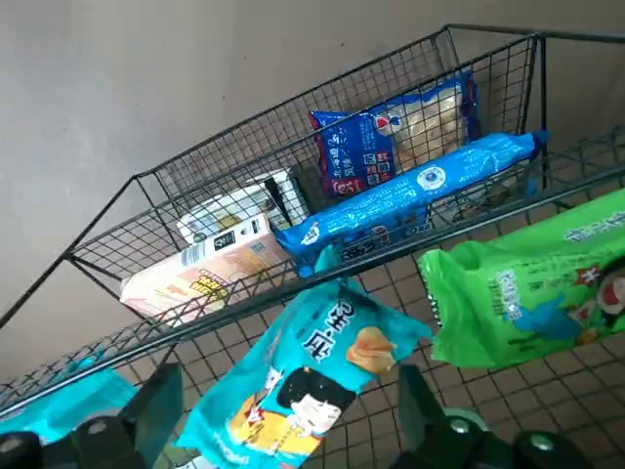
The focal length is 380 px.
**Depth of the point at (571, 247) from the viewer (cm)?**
around 12.9 cm

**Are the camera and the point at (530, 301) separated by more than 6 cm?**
yes

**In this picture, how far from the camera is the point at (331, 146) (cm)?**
around 44.3 cm

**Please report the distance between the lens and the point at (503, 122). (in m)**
around 0.475 m

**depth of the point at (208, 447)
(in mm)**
around 155 mm

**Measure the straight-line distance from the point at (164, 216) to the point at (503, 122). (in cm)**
around 46.8 cm

